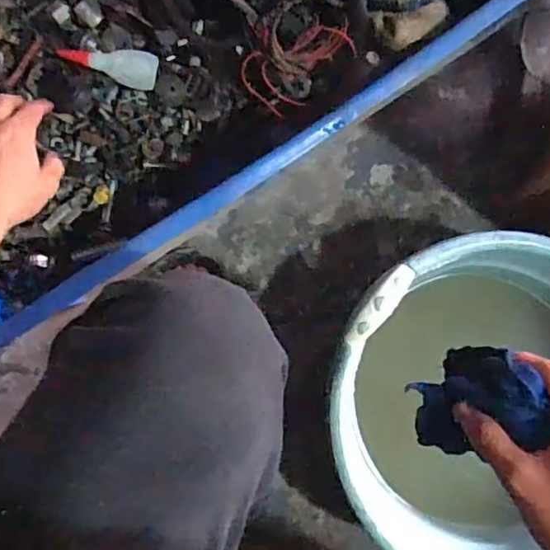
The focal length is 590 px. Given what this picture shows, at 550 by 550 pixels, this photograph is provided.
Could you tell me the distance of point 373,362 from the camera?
3.197ft

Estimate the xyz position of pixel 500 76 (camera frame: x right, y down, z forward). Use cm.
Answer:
(32.8, -28.9, 85.6)

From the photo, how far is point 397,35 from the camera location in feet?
1.613

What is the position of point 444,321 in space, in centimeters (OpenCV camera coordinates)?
(25.6, 6.8, 91.7)

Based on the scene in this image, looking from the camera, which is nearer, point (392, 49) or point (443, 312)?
point (392, 49)

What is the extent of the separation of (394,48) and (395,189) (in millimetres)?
360

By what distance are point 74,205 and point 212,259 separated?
0.877ft

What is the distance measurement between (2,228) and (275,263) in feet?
1.446

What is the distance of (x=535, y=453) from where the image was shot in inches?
14.97

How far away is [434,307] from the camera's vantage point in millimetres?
921

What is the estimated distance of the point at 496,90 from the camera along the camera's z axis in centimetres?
85.7

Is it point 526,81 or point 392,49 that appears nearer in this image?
point 392,49

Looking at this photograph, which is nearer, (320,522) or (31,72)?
(31,72)

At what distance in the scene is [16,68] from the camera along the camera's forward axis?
559mm

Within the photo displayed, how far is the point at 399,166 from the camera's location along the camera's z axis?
839 millimetres

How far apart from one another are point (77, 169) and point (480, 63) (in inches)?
23.04

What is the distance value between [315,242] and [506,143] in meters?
0.313

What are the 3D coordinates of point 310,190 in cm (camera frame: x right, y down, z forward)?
(5.0, -11.9, 83.5)

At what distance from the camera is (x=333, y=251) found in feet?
2.747

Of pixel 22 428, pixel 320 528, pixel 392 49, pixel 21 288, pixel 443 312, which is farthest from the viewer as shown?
pixel 443 312

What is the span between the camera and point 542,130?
0.834m

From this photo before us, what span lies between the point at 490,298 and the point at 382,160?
25.2 cm

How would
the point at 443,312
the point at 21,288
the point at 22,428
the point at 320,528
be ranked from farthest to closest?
the point at 443,312
the point at 320,528
the point at 21,288
the point at 22,428
